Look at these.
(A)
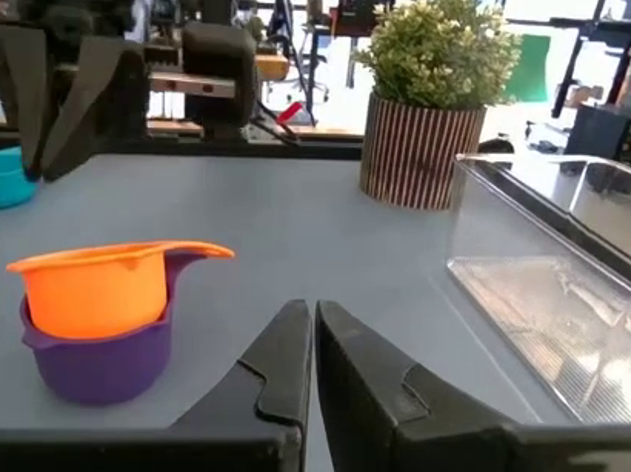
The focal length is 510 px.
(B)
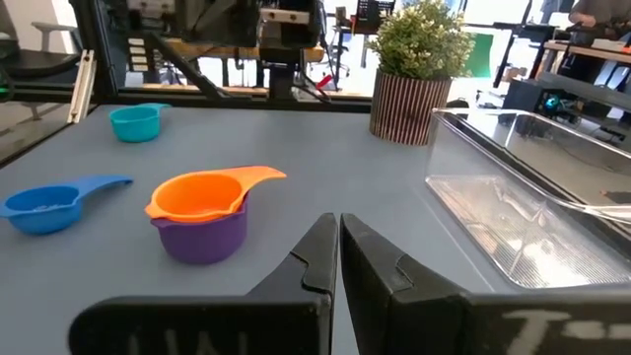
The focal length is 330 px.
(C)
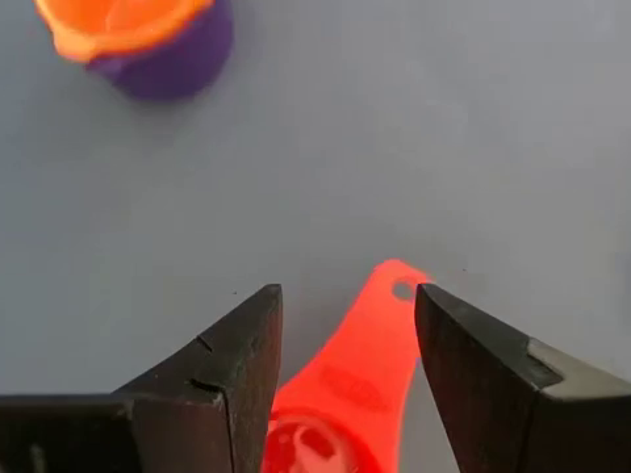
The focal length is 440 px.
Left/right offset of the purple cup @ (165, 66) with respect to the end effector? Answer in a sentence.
Relative to the jaws, the side-to-side position of the purple cup @ (165, 66) is 0.079 meters to the left.

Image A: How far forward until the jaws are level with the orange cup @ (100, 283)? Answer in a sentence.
The approach-axis offset between the TCP and the orange cup @ (100, 283) is 0.142 meters.

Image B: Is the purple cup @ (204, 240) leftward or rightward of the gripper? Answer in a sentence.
The lateral correction needed for the purple cup @ (204, 240) is to the left.

